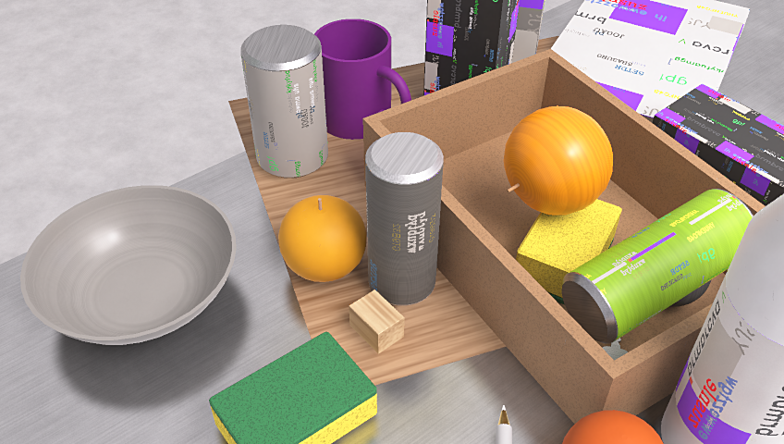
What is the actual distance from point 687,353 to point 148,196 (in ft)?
1.40

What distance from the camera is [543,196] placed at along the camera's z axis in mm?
596

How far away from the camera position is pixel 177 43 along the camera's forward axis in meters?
2.18

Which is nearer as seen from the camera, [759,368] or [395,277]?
[759,368]

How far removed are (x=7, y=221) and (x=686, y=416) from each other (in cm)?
155.5

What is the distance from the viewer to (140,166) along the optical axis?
1.82 metres

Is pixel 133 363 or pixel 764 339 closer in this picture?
pixel 764 339

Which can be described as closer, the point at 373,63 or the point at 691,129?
the point at 691,129

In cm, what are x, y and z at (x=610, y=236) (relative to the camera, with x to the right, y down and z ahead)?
(17.2, 1.1, 63.8)

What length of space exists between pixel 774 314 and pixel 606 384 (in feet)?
0.40

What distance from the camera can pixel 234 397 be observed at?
1.742 feet

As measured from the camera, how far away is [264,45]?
662 mm

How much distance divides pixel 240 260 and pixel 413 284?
151 millimetres

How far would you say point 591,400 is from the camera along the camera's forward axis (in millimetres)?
522

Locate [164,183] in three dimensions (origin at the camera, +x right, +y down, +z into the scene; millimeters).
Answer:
(-502, -84, 1785)

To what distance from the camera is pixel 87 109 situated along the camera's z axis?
6.475ft

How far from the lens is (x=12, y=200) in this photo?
68.71 inches

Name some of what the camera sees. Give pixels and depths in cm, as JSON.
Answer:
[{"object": "book", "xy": [652, 47], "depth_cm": 84.4}, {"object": "mug", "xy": [357, 79], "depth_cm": 72.1}]
